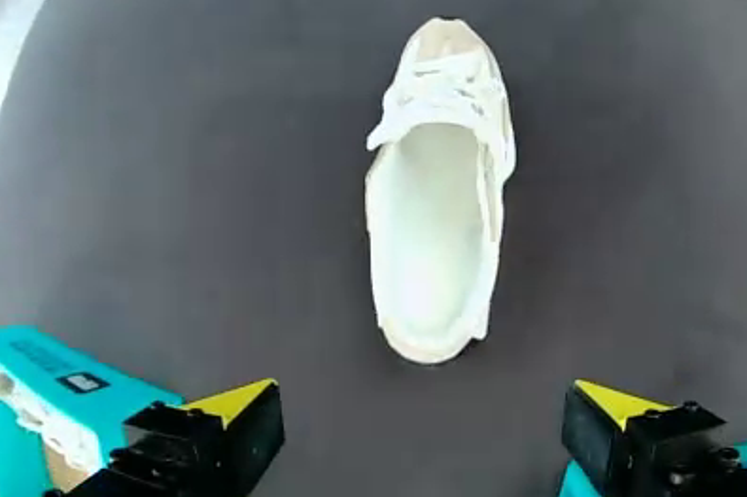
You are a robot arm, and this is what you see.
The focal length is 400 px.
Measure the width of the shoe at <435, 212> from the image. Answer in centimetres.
about 8.7 centimetres
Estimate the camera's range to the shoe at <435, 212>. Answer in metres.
about 0.263 metres
